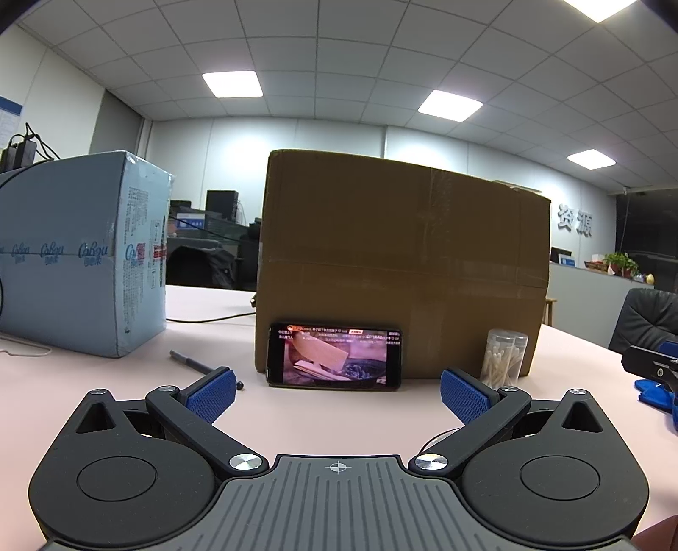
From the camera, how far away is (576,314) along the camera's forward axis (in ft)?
8.704

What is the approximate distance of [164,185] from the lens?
1.464 ft

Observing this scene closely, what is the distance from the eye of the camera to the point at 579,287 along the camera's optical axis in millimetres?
2625

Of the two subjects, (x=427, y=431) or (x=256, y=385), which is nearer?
(x=427, y=431)

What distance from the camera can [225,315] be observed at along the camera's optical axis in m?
0.666

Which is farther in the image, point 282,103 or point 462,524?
point 282,103

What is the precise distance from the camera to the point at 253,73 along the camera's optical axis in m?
2.594

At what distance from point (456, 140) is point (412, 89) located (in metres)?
1.523

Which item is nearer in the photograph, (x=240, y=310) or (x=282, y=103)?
(x=240, y=310)

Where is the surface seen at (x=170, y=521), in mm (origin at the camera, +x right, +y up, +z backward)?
(-30, -41, -40)

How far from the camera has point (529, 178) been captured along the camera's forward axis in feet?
13.406

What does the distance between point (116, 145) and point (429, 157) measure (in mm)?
4180

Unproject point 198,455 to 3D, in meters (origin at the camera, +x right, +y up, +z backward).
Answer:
(-0.032, -0.037, -0.060)

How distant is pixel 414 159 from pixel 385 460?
4492 mm

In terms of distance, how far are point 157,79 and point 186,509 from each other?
390.1 centimetres

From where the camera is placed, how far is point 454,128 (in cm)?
362.1

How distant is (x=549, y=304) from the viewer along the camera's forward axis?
7.758 ft

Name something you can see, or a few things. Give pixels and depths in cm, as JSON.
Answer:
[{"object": "large cardboard box", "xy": [398, 262], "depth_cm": 39.0}, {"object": "light blue box", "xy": [80, 250], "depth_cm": 32.0}, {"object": "pen", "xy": [198, 365], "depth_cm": 37.4}, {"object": "phone", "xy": [334, 355], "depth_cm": 37.7}, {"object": "pink table", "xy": [322, 419], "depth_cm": 29.8}]
